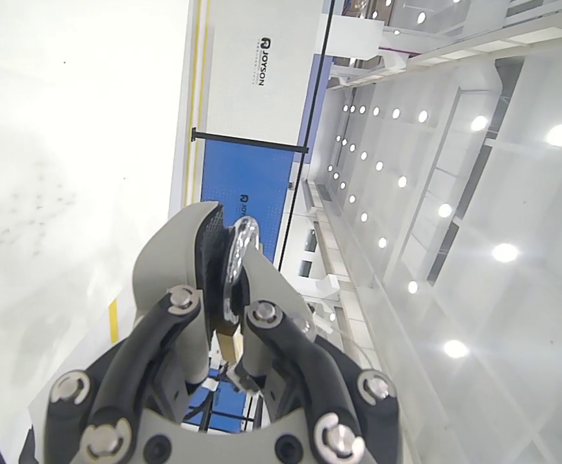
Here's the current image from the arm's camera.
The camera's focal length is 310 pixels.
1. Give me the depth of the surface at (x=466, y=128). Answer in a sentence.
From the lens, the surface at (x=466, y=128) is about 8.89 meters away.
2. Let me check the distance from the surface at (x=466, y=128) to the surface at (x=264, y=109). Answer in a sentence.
The surface at (x=264, y=109) lies at a distance from the surface at (x=466, y=128) of about 7.77 meters.
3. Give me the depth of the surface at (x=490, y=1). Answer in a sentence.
Relative to the camera, the surface at (x=490, y=1) sits at a depth of 7.23 meters.
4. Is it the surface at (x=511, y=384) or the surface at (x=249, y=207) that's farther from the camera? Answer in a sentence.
Of the surface at (x=511, y=384) and the surface at (x=249, y=207), the more remote from the camera is the surface at (x=511, y=384).
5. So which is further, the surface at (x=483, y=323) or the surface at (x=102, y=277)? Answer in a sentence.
Ranking the surface at (x=483, y=323) and the surface at (x=102, y=277) by depth, the farther comes out as the surface at (x=483, y=323).
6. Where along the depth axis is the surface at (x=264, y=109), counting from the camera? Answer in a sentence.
The surface at (x=264, y=109) is at a depth of 3.18 meters.
